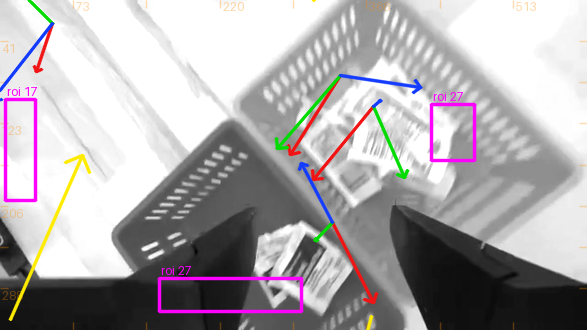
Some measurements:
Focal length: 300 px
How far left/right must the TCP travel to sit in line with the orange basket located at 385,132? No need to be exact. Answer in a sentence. The off-center distance of the orange basket located at 385,132 from the gripper centerline is 47 millimeters to the right.
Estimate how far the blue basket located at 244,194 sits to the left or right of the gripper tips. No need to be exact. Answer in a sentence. The off-center distance of the blue basket located at 244,194 from the gripper centerline is 49 millimeters to the left.
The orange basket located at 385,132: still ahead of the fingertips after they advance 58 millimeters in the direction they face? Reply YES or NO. YES
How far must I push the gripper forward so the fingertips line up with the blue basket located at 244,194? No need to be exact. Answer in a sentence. The blue basket located at 244,194 lies ahead of the gripper tips, along the gripper axis, by 111 millimeters.
